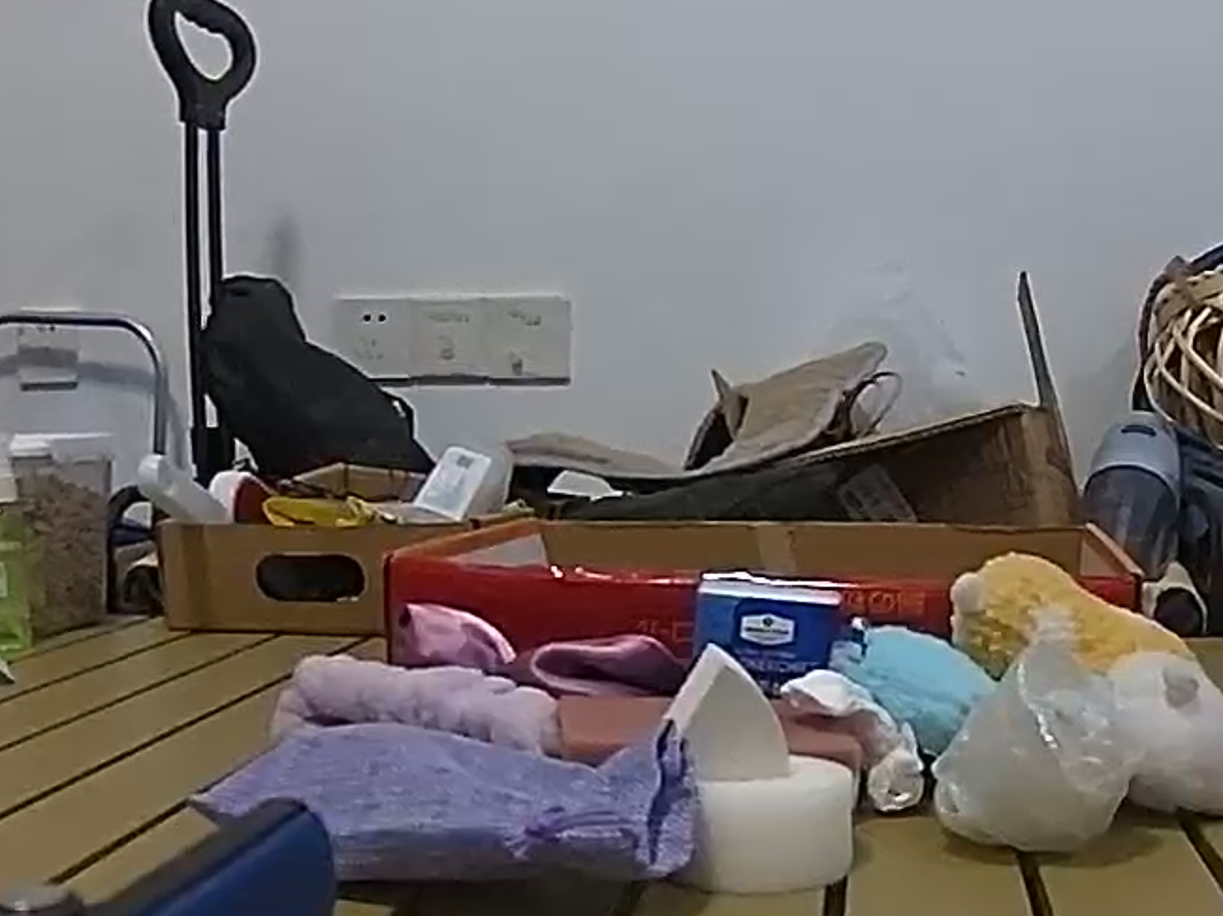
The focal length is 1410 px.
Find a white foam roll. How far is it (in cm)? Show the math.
Location: (774, 830)
Edge pixels: (698, 824), (851, 824)
Span in pixels = 851 − 698 = 153 px
Real span ≈ 4.5 cm
Depth = focal length × real span / span in pixels = 1410 × 4.5 / 153 = 41.5 cm
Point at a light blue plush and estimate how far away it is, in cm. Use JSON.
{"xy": [909, 676], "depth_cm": 48.2}
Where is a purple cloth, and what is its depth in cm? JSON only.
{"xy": [418, 804], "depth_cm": 35.7}
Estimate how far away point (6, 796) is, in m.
0.449
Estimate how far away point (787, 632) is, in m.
0.516
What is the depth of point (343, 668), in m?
0.463
